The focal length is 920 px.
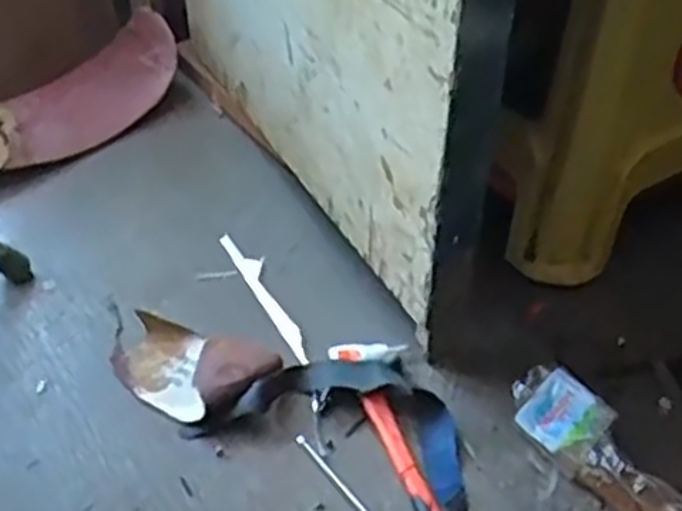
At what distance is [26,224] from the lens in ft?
3.50

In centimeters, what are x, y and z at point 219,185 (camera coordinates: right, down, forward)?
(-14.7, -8.5, 112.0)

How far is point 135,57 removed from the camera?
1200 mm

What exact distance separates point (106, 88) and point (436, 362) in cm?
56.2

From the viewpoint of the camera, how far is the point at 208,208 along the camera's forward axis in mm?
1098

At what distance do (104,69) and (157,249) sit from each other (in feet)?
0.93

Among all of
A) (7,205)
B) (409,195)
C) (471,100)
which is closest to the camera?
(471,100)

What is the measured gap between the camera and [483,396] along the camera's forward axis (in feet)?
3.07

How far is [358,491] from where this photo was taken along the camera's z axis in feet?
2.77

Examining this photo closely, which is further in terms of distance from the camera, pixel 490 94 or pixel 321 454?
pixel 321 454

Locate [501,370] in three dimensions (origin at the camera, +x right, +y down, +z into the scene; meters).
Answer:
(0.174, 0.124, 0.987)

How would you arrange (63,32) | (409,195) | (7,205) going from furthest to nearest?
(63,32) > (7,205) > (409,195)

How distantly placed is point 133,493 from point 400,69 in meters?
0.45

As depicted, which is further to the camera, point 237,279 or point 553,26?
point 237,279

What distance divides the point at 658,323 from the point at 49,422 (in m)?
0.63

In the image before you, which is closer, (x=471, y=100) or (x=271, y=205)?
(x=471, y=100)

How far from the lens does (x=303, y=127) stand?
991 mm

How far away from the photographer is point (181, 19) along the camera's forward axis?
126.2cm

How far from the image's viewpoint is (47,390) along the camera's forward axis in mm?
908

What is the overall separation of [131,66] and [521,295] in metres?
0.58

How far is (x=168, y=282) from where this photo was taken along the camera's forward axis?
1.02 m

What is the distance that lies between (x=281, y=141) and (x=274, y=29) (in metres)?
0.15

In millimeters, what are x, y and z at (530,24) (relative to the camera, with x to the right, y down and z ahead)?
(177, -216, 863)
